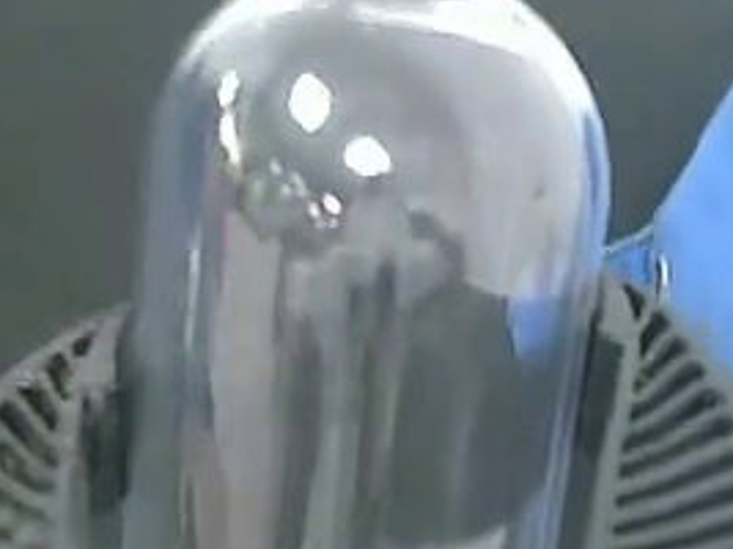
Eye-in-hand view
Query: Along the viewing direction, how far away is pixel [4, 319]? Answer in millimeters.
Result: ~235 mm
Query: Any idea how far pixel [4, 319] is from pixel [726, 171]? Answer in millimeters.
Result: ~141 mm
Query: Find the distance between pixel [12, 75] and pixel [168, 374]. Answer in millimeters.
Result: ~169 mm
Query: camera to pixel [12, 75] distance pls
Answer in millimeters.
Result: ~284 mm
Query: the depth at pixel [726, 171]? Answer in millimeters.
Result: ~243 mm
